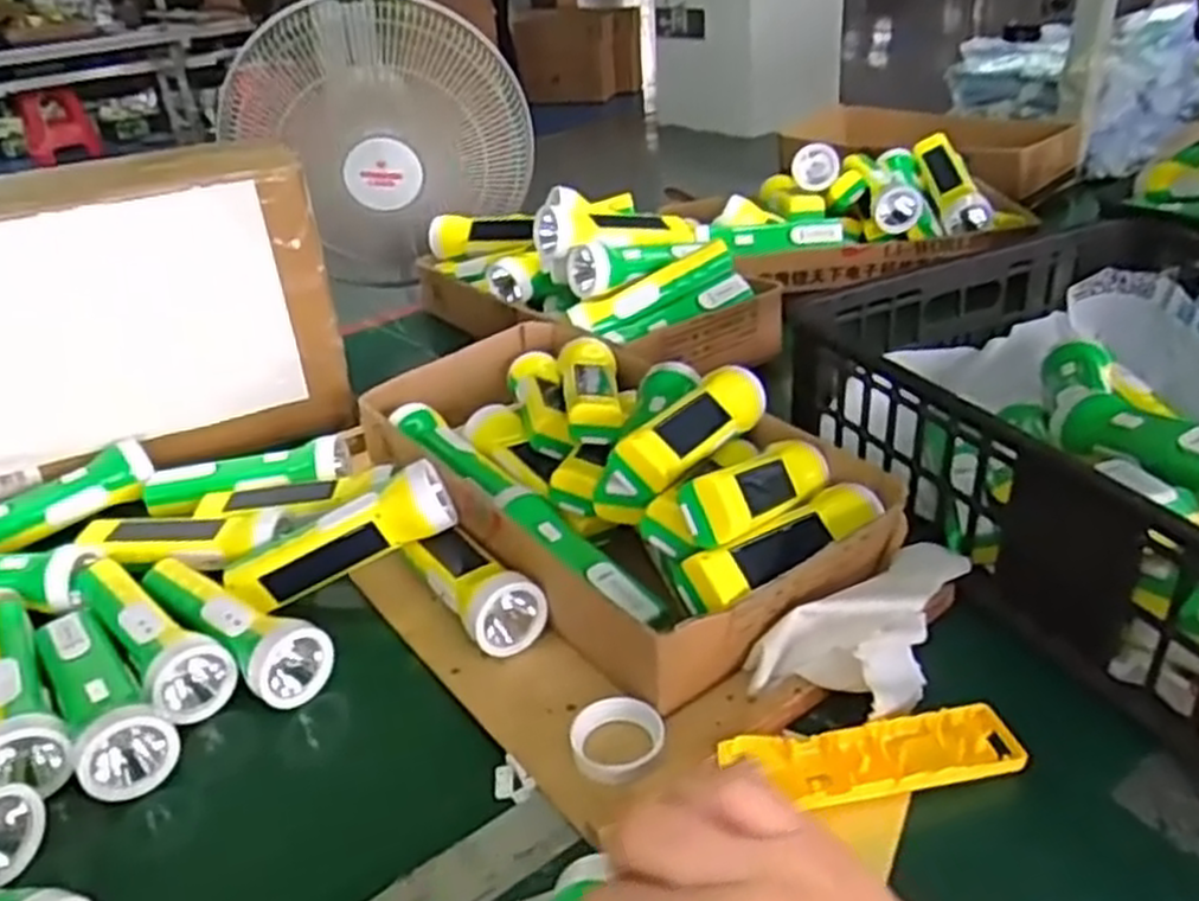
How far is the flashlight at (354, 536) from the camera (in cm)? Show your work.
Edge pixels: (225, 588), (445, 486)
Physical size ~ 17.6 cm
Size in pixels = sqrt((445 - 225)**2 + (588 - 486)**2) = 242 px
Focal length ~ 930 px
Depth = focal length * physical size / size in pixels = 930 * 17.6 / 242 = 67.6 cm
